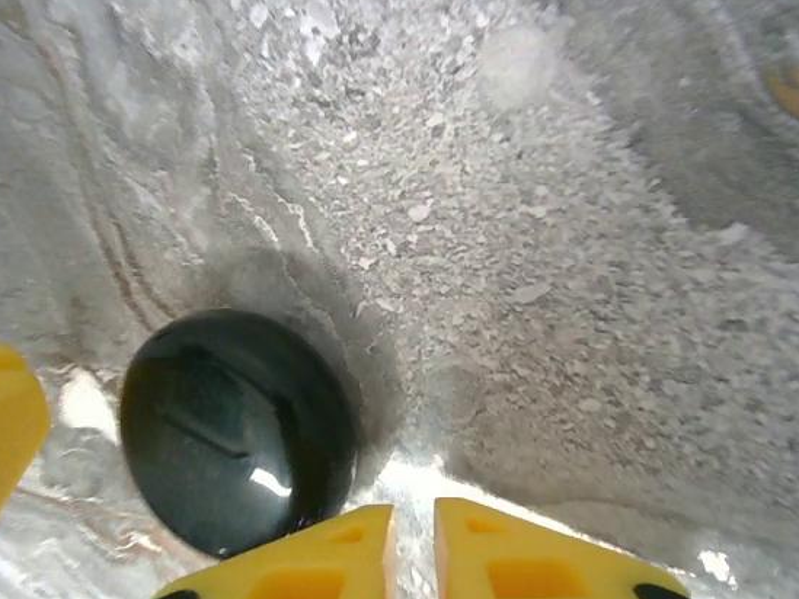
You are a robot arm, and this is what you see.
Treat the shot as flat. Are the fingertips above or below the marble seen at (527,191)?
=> below
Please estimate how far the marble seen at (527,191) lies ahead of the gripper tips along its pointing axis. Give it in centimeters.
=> 1.9 cm
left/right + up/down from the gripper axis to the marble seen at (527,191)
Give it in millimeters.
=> 18 mm to the right; 51 mm up
